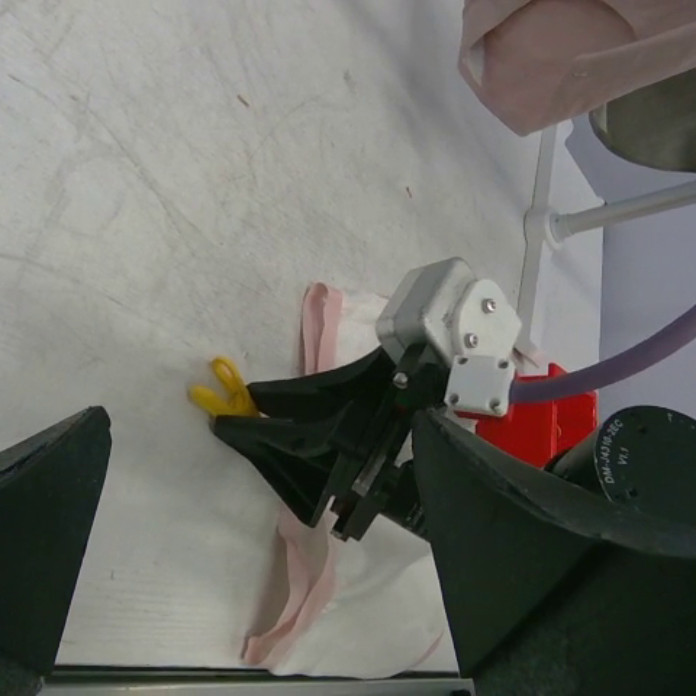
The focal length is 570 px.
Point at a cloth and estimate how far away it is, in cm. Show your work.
Location: (541, 61)
Edges: (460, 67), (695, 67)
Apparent span = 695 - 460 = 235 px
Physical span ~ 15.3 cm
Depth = focal length * physical span / apparent span = 570 * 15.3 / 235 = 37.1 cm
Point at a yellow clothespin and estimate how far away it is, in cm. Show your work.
Location: (235, 402)
Edges: (199, 406), (244, 382)
Apparent span = sqrt((244 - 199)**2 + (406 - 382)**2) = 51 px
Physical span ~ 3.2 cm
Depth = focal length * physical span / apparent span = 570 * 3.2 / 51 = 35.8 cm
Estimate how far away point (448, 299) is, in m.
0.20
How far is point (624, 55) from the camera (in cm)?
35.3
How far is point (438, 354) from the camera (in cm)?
19.9
